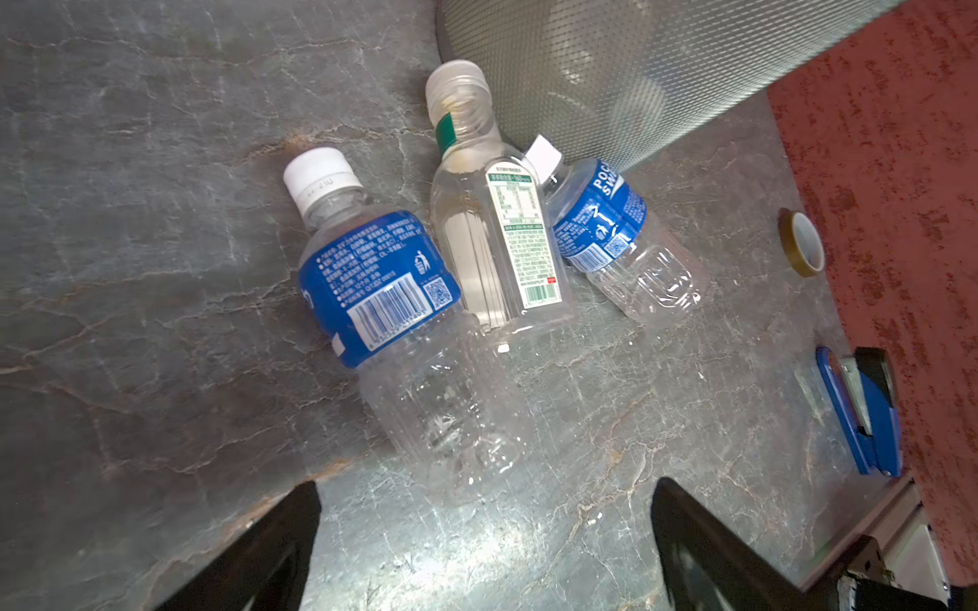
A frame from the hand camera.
Question: Which is nearer the right edge of the frame, the blue-labelled bottle at <381, 296> or the white label at <531, 245>?
Answer: the white label

Question: Which way, right or left in the camera view, would the blue-labelled bottle at <381, 296> need to slide to close the horizontal gap with the white label at <531, 245>?
Answer: right

